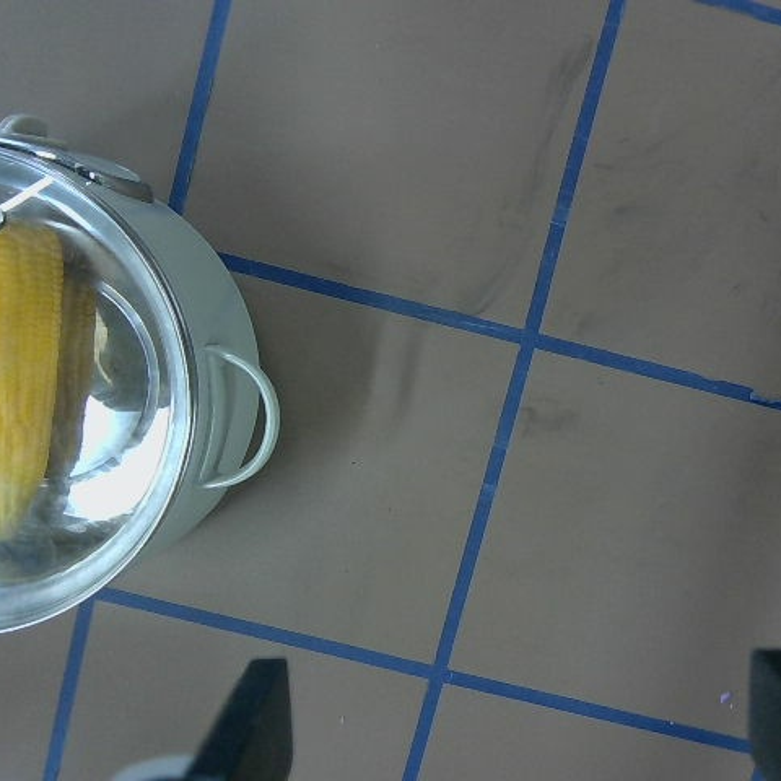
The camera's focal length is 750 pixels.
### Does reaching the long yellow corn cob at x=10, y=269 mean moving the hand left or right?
Left

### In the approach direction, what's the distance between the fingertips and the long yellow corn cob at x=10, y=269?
25.1cm

